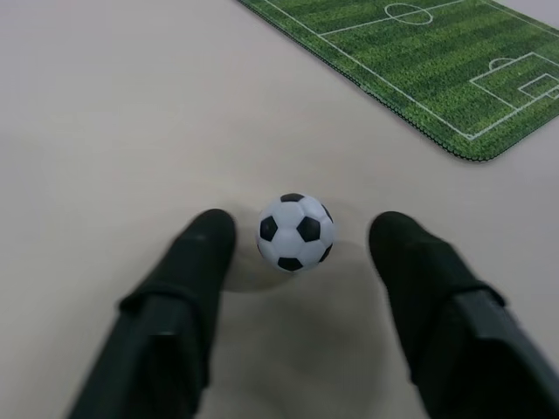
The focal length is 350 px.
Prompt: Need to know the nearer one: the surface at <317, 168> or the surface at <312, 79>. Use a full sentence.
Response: Comparing how far the surface at <317, 168> and the surface at <312, 79> are from the camera, the nearer is the surface at <317, 168>.

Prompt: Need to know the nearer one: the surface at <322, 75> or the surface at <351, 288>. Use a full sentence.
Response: Comparing how far the surface at <322, 75> and the surface at <351, 288> are from the camera, the nearer is the surface at <351, 288>.

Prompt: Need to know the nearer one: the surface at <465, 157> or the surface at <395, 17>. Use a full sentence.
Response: Comparing how far the surface at <465, 157> and the surface at <395, 17> are from the camera, the nearer is the surface at <465, 157>.

